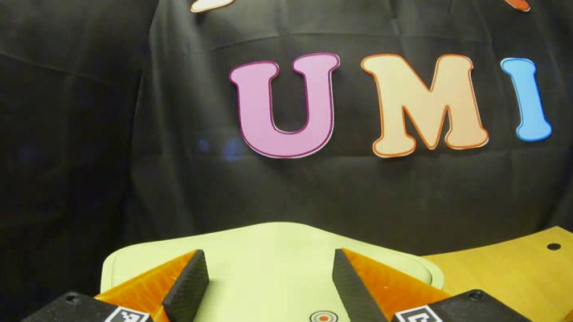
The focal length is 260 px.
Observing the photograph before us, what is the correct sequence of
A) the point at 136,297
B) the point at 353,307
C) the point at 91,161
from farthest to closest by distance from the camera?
the point at 91,161
the point at 353,307
the point at 136,297

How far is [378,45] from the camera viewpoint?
0.576 meters

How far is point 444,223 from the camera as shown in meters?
0.572

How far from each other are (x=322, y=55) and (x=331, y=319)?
0.631 meters

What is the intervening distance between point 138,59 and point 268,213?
66.6 cm

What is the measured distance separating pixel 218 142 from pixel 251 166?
0.118m

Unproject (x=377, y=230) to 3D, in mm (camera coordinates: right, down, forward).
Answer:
(233, 203, 610)

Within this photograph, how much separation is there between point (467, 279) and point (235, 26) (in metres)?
0.978

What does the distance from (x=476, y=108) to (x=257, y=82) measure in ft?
1.951

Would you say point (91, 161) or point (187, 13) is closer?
point (91, 161)

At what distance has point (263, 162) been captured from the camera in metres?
0.642

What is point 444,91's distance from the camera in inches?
21.68

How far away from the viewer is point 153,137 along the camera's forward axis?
68.2cm

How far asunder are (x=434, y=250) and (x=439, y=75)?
53.0 cm

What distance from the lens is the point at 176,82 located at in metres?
0.675

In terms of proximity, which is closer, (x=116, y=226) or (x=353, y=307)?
(x=353, y=307)

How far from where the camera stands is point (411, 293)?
0.091 m

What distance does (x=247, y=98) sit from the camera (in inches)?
25.09

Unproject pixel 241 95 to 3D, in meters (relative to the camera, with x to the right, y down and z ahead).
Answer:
(-0.117, -0.194, 0.641)

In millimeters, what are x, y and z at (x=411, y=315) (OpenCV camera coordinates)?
(46, 64, 69)

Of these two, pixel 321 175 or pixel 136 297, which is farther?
pixel 321 175

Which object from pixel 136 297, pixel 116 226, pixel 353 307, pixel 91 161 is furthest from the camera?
pixel 116 226

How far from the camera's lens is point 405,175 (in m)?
0.582
